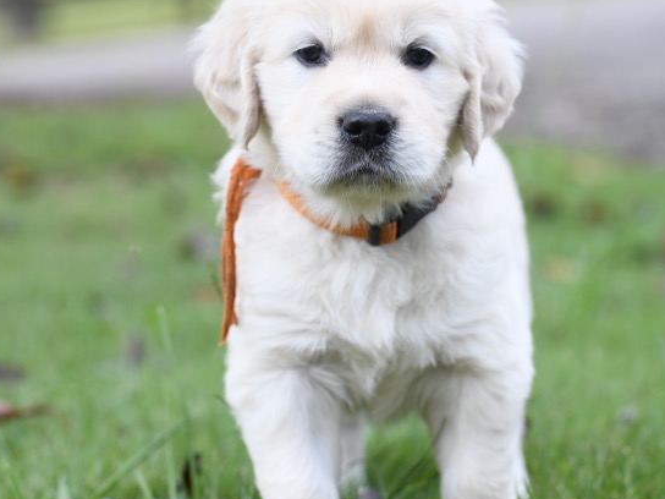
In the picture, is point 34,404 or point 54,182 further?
point 54,182

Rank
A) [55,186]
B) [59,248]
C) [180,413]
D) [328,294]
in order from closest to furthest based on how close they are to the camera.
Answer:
[328,294]
[180,413]
[59,248]
[55,186]

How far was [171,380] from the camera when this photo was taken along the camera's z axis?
3.49 m

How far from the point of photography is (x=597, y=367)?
3.57 metres

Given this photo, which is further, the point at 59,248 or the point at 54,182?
the point at 54,182

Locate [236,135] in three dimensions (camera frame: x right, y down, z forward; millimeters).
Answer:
(-185, -220, 2450)

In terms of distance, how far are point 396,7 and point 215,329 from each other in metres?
1.95

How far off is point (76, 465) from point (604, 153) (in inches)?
171

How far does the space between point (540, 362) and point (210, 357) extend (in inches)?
38.4

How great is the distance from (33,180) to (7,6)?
11.1m

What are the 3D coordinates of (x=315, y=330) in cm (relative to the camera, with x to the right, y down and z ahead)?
(-3, 15, 233)

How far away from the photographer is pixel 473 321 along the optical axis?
2367 mm

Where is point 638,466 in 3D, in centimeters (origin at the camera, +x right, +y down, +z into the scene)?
(65, 46, 271)

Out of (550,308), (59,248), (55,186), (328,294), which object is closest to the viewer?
(328,294)

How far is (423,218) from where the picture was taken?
95.0 inches

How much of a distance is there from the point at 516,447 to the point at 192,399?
112 centimetres

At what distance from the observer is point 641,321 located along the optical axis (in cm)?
401

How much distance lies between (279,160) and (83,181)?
4.20 metres

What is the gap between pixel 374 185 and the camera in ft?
7.52

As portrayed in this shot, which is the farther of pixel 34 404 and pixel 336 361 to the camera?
pixel 34 404

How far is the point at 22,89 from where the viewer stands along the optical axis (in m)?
10.7

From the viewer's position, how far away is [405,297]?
2.34m
